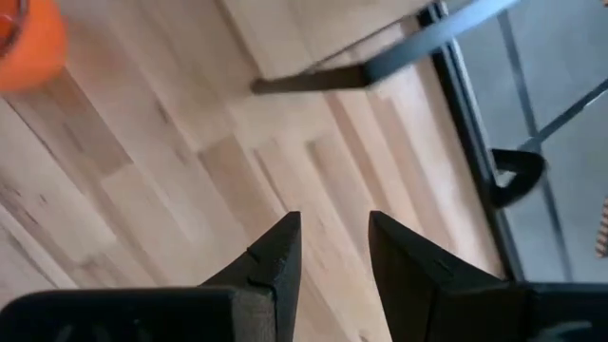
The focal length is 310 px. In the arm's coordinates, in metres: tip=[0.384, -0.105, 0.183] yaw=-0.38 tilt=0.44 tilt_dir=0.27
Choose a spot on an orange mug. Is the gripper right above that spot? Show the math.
Orange mug: at (32, 31)
Going straight down, the gripper lands at: (250, 173)
Gap right in the image ≈ -0.119 m
Gap up in the image ≈ 0.082 m
Image right, in the arm's axes = (cos(yaw), sin(yaw)) = (cos(-0.38), sin(-0.38)) = (0.929, -0.371)
Image up, in the arm's axes = (-sin(yaw), cos(yaw)) = (0.371, 0.929)
Move = gap right · image right + gap up · image up = -0.119 · (0.929, -0.371) + 0.082 · (0.371, 0.929) = (-0.080, 0.120) m
Target = tip + move = (0.384, -0.105) + (-0.080, 0.120) = (0.304, 0.015) m
Length of the move = √((-0.080)² + 0.120²) = 0.144 m
Lined up (within 0.02 m)? 0.144 ≥ 0.02, so no
